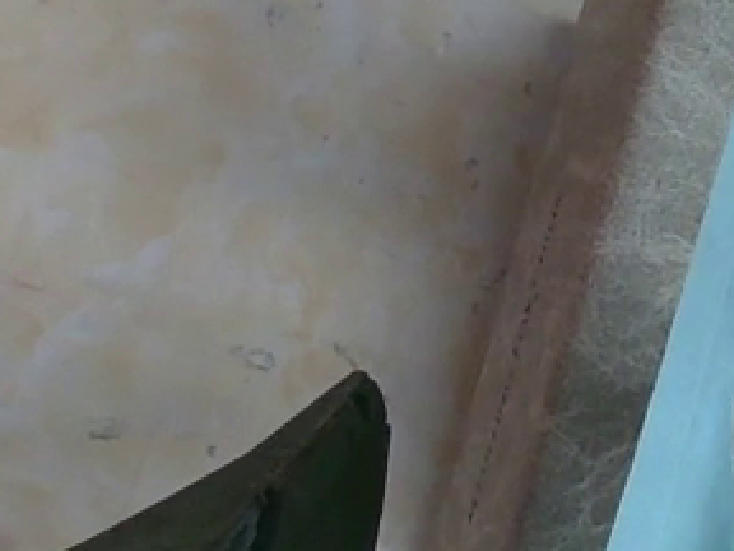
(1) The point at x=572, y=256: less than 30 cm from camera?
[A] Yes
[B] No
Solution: A
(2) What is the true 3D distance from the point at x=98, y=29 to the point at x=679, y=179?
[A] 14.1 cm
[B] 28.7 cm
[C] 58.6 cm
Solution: A
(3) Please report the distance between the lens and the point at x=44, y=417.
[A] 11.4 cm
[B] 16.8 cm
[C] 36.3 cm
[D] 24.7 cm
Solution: D
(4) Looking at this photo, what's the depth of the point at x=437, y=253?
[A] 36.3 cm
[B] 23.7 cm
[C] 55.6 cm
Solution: B
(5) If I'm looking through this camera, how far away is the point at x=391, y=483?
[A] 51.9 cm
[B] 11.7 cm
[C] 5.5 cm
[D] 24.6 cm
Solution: D
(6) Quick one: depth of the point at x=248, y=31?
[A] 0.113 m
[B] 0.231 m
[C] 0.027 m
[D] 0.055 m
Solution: B
